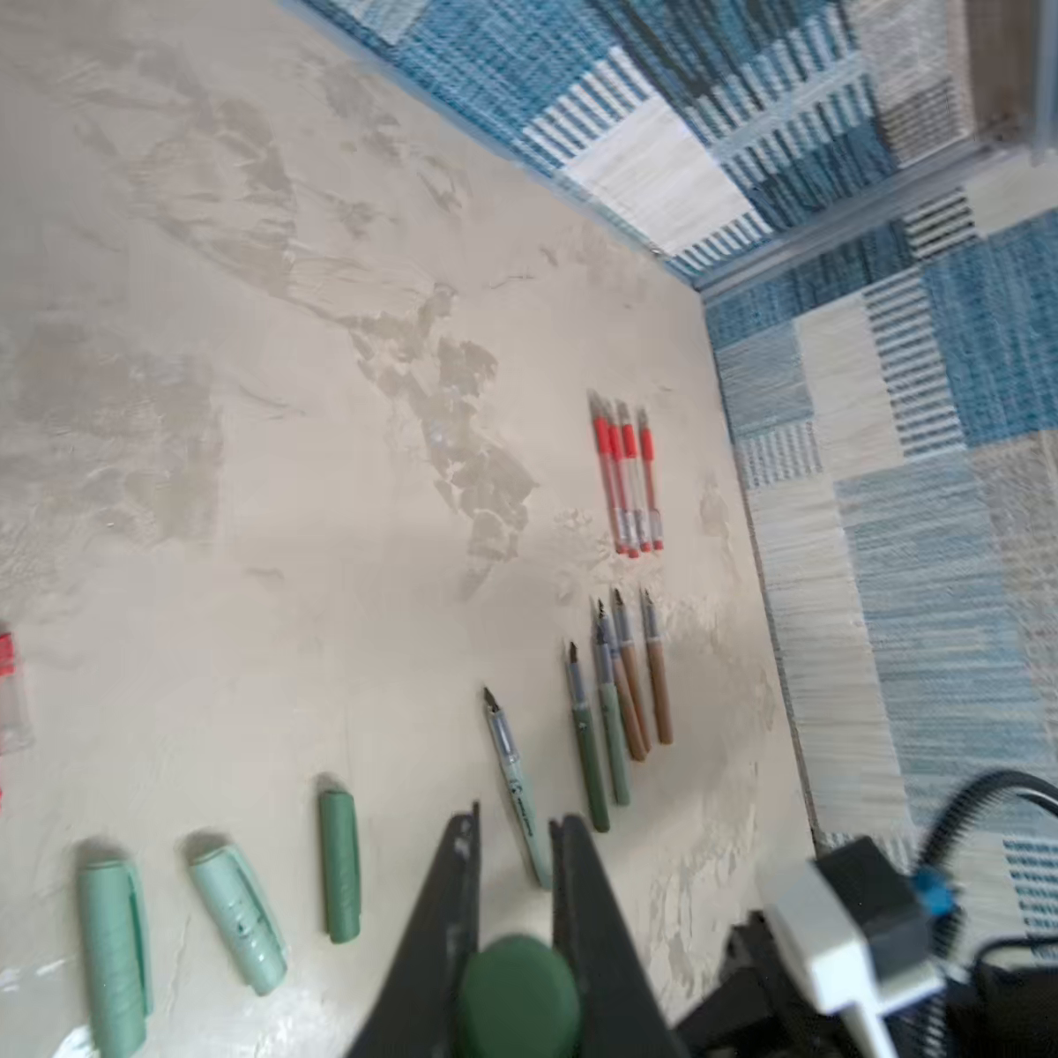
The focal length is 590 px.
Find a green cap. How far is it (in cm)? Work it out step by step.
Location: (518, 1001)
Edge pixels: (458, 996), (577, 996)
Span in the image = 577 − 458 = 119 px
Physical span ≈ 1.2 cm
Distance = focal length × physical span ÷ span in the image = 590 × 1.2 ÷ 119 = 5.9 cm
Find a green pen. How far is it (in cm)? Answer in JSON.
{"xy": [577, 692], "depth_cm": 42.6}
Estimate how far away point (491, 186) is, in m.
0.487
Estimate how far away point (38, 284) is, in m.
0.231
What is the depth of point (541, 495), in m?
0.451
